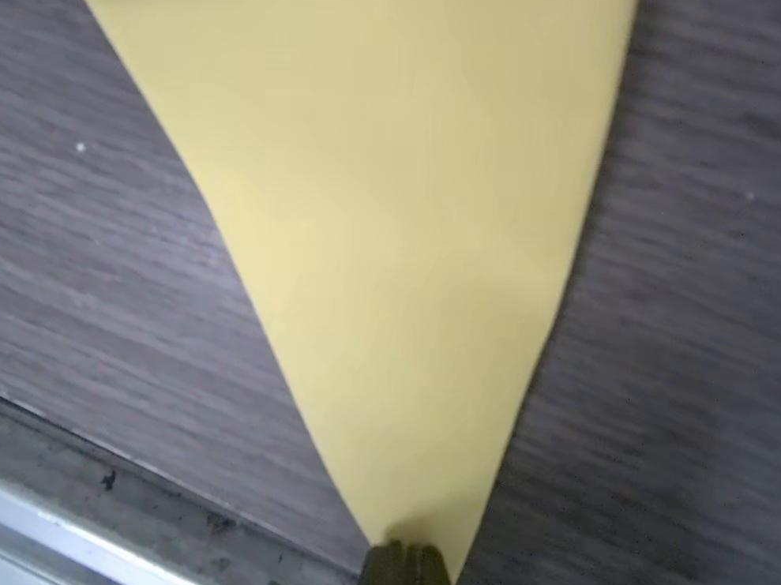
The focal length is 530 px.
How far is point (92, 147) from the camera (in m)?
0.093
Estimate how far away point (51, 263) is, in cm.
10.2
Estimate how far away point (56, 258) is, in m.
0.102
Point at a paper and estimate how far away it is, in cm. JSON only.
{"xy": [422, 203], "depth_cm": 8.0}
